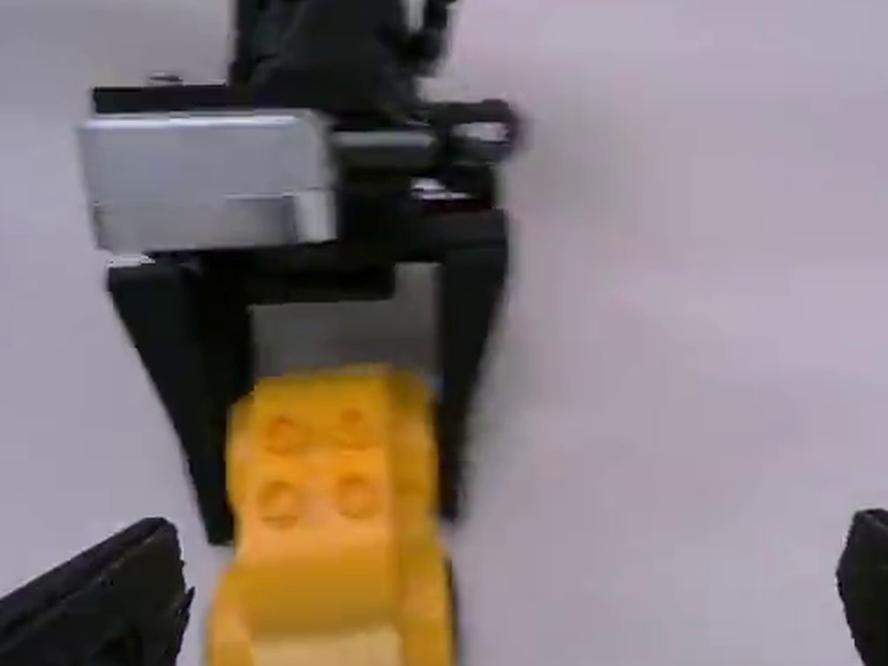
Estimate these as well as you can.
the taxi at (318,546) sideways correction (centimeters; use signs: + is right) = -4
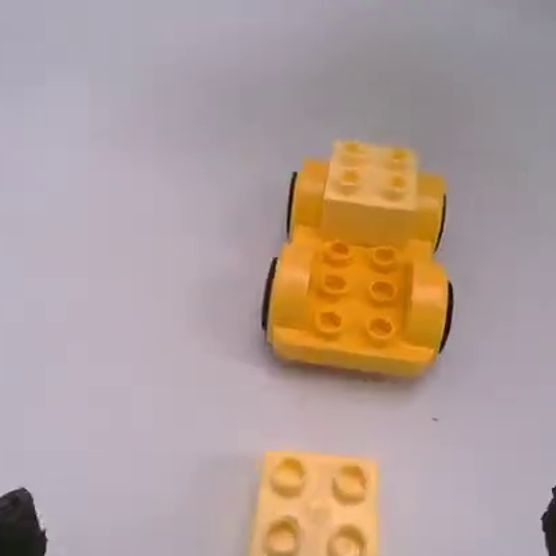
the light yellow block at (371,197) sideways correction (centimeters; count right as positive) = +3
